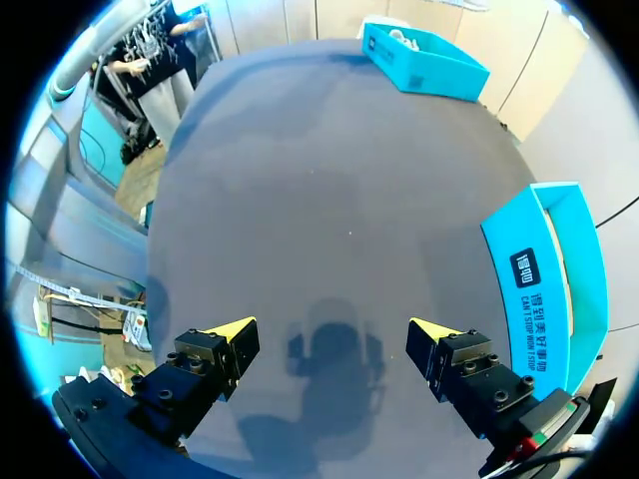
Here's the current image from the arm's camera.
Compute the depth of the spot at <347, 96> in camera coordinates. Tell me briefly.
The spot at <347, 96> lies at roughly 42.4 centimeters from the camera.
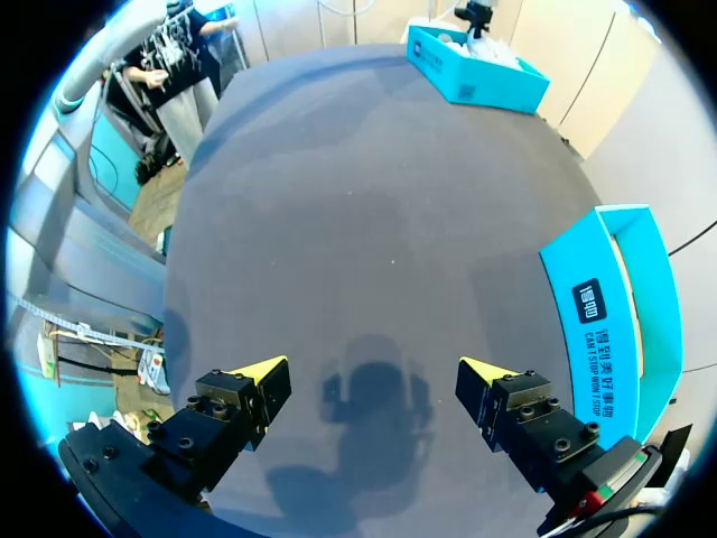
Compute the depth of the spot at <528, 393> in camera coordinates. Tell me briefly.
The spot at <528, 393> lies at roughly 6.2 centimeters from the camera.
